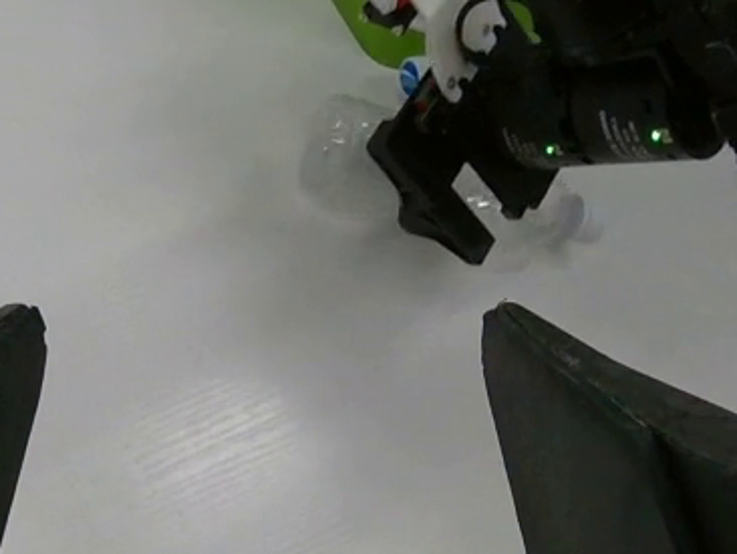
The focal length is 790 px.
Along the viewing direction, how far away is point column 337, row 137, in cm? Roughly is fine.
Approx. 55 cm

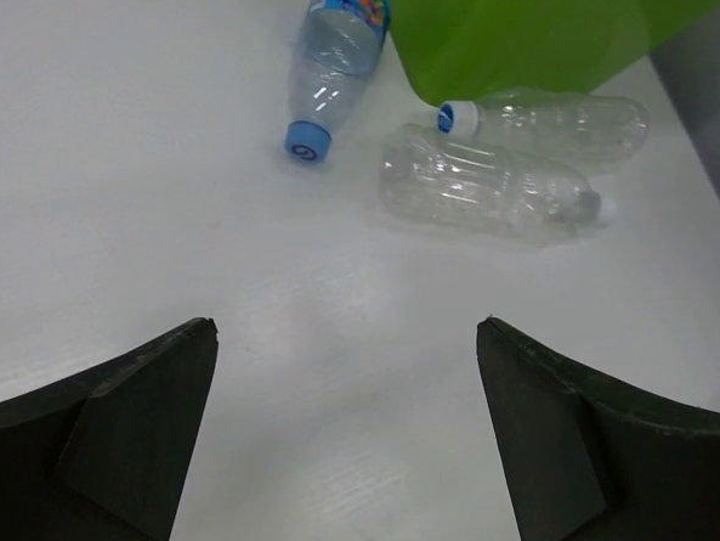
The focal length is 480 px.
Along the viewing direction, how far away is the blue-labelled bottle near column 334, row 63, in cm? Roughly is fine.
Approx. 35 cm

